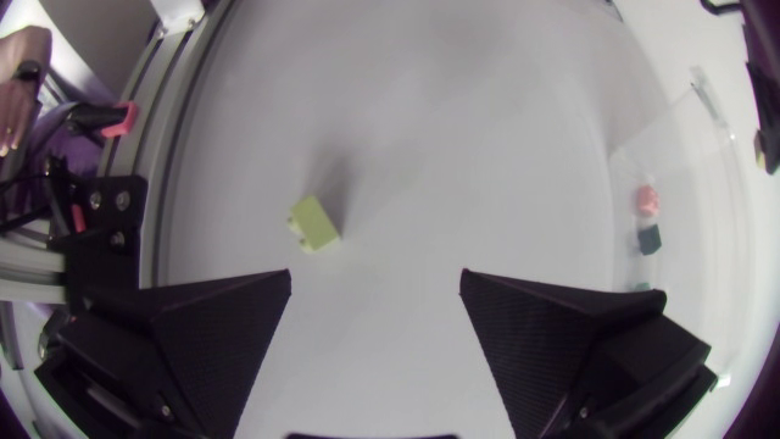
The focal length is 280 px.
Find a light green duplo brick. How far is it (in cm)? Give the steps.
Pixel: (310, 223)
Opposite edges: (298, 204), (324, 247)
Size in the image = √((324 − 298)² + (247 − 204)²) = 50 px
Physical size ≈ 3.1 cm
Distance = focal length × physical size / size in the image = 280 × 3.1 / 50 = 17.4 cm
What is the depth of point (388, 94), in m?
0.231
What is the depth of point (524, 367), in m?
0.063
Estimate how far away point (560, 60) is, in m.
0.284
